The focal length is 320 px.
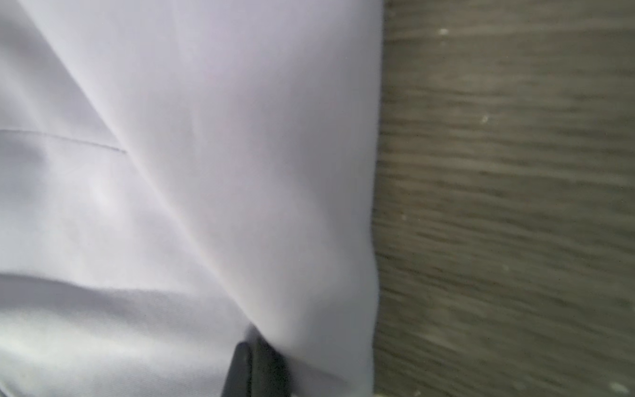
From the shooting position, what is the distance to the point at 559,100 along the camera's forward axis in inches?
2.76

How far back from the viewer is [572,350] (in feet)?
0.263

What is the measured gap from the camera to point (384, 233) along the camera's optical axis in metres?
0.089

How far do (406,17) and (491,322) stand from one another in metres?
0.069

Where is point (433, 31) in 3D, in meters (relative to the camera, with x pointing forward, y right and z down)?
(0.073, 0.025, -0.034)

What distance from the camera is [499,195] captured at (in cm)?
7.8

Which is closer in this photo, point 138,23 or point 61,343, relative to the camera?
point 138,23

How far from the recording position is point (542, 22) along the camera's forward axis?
6.8 centimetres

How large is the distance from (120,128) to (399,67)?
68mm

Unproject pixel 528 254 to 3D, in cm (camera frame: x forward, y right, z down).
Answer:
(7.9, 4.4, 1.1)

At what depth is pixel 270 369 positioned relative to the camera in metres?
0.083

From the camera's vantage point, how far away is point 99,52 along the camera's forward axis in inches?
2.52

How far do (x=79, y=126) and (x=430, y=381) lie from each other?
11.7 centimetres

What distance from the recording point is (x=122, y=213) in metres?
0.083

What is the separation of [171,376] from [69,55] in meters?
0.096

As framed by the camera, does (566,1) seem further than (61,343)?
No

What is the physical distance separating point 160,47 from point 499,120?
0.241 feet

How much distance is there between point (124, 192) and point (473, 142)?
0.290 feet

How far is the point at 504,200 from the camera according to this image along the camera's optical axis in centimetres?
7.8

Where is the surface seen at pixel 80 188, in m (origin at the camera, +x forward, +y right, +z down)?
(0.083, -0.071, -0.002)

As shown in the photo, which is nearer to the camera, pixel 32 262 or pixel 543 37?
pixel 543 37
